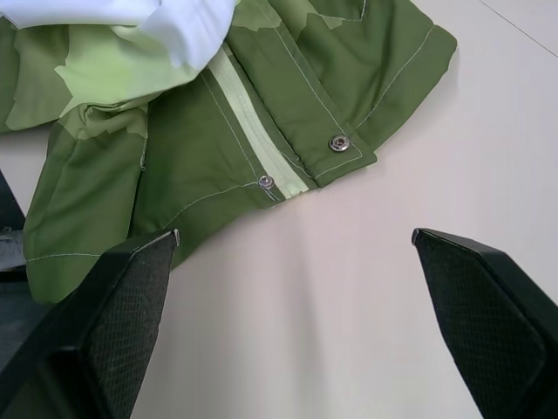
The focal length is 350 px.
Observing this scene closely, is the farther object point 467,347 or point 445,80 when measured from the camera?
point 445,80

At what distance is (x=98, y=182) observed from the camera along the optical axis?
0.624 ft

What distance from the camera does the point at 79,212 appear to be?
0.587ft

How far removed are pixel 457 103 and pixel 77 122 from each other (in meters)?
0.244

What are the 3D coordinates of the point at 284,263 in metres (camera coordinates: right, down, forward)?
(0.006, 0.031, 0.199)

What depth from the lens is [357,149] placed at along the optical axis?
0.698ft

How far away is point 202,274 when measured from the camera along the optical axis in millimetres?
197

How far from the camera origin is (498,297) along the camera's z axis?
65 mm

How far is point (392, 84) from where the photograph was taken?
0.743 feet

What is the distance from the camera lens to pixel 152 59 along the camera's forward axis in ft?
0.667

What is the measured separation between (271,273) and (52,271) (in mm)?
112

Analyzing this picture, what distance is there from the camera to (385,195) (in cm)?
21.2

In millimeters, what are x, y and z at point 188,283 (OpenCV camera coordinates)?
(-49, 42, 196)

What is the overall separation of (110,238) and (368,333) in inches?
5.65

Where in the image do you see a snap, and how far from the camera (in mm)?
[338,142], 214 mm

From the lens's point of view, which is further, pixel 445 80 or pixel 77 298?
pixel 445 80

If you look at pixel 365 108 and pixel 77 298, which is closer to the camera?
pixel 77 298

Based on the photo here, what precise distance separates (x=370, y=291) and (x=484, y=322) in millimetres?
122
